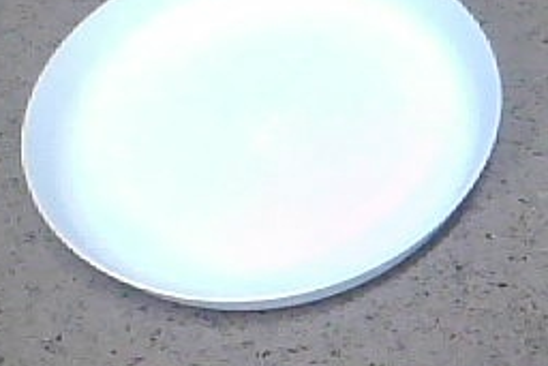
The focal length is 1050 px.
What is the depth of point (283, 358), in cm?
35.5
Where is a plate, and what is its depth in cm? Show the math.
Pixel: (268, 118)
Opposite edges: (34, 202), (491, 50)
Size in the image = sqrt((491 - 34)^2 + (202 - 50)^2) = 482 px
Actual size ≈ 18.2 cm
Depth = focal length * actual size / size in the image = 1050 * 18.2 / 482 = 39.6 cm
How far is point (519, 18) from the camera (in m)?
0.44
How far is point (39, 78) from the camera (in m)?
0.42
